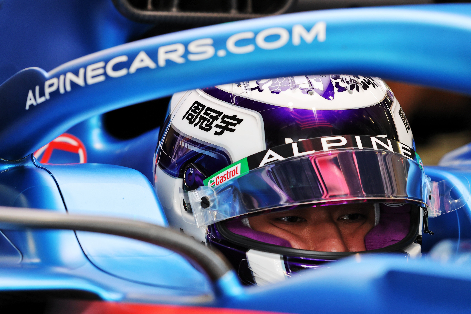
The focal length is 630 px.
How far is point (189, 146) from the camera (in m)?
0.70
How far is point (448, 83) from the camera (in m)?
0.42
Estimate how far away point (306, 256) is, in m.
0.62
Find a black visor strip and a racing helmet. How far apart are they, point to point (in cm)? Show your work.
Black visor strip: pixel (330, 146), depth ~ 63.7 cm
Racing helmet: pixel (293, 173), depth ~ 62.8 cm
Offset across the image ~ 4.7 cm
Depth offset = 63.7 - 62.8 = 0.9 cm
Total distance = sqrt(offset across the image**2 + depth offset**2) = sqrt(4.7**2 + 0.9**2) = 4.8 cm
